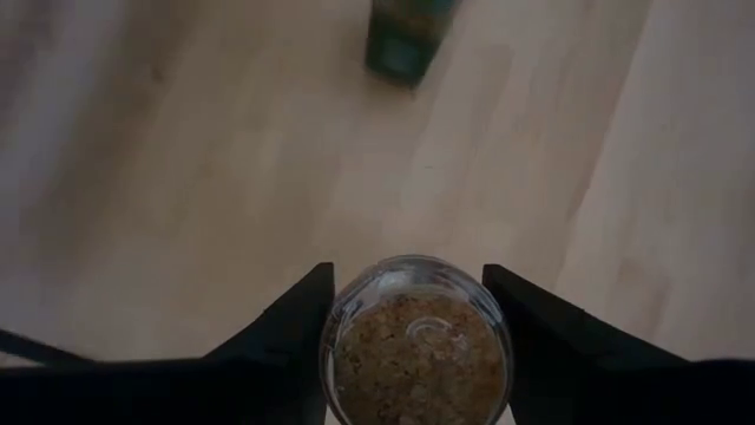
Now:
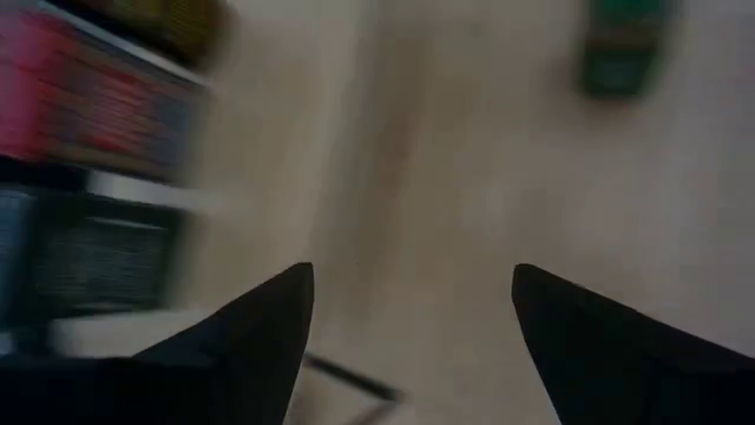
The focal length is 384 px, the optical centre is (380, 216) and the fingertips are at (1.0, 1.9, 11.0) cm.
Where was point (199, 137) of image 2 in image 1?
out of view
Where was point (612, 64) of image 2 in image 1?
[396, 43]
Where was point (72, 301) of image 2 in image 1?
out of view
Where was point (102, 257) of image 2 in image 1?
out of view
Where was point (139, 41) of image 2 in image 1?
out of view
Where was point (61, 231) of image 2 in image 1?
out of view
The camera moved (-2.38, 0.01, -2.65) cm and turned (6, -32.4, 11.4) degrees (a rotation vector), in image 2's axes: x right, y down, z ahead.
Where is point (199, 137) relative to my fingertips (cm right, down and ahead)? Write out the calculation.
In image 1: out of view, so can't triangulate
Estimated depth: about 22.5 cm
Right of the camera = (x - centre x) * depth / focal length = (199 - 380) * 22.5 / 384 = -10.6 cm
Down from the camera = (y - centre y) * depth / focal length = (137 - 216) * 22.5 / 384 = -4.6 cm
Offset = (right, down, depth) - fingertips = (-10.6, -4.6, 22.5) - (1.0, 1.9, 11.0) = (-11.6, -6.5, 11.5) cm
Between the fingers? no
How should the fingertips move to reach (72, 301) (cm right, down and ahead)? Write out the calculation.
In image 1: out of view, so can't triangulate
Estimated depth: about 16.8 cm
Right of the camera: about -13.7 cm
Down from the camera: about 3.8 cm
Offset = (right, down, depth) - fingertips = (-13.7, 3.8, 16.8) - (1.0, 1.9, 11.0) = (-14.7, 1.9, 5.8) cm
Between the fingers? no
